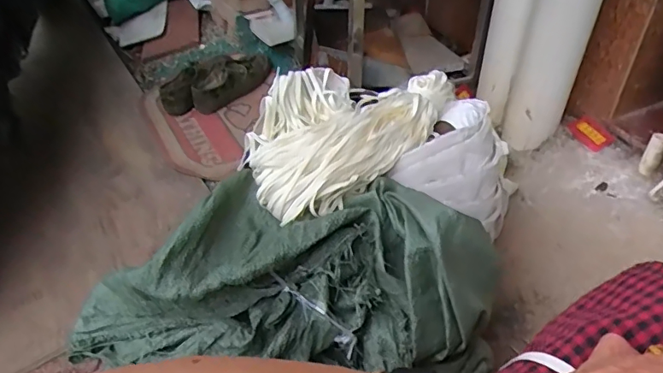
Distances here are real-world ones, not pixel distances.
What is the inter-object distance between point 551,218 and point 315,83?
50.4cm

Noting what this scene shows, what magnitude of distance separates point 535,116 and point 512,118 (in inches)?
3.34

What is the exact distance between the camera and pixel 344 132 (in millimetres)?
727

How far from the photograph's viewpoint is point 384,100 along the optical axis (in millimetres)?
806

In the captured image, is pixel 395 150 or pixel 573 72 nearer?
pixel 395 150

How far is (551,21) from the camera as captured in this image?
2.951 ft

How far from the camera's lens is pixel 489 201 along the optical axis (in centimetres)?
72.5

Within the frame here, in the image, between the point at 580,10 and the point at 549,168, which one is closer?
the point at 580,10

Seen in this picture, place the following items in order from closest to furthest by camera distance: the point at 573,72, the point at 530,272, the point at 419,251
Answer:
the point at 419,251 < the point at 530,272 < the point at 573,72

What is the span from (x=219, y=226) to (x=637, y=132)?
0.82 metres

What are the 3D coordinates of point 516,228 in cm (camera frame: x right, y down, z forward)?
(34.3, 7.8, 93.1)

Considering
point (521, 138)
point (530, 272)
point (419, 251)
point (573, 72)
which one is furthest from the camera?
point (521, 138)

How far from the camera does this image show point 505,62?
106.9 centimetres

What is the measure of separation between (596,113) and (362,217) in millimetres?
647

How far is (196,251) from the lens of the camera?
66.9 cm

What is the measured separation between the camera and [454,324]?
60.4 centimetres

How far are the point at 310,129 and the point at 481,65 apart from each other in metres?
0.57

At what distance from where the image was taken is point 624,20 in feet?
2.99

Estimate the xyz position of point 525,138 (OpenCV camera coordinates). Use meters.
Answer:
(0.405, -0.101, 1.052)

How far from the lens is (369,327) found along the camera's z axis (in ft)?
2.06

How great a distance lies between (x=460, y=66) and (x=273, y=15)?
0.56 metres

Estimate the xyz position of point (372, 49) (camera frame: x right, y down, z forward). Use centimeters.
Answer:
(10.5, -34.8, 127.4)
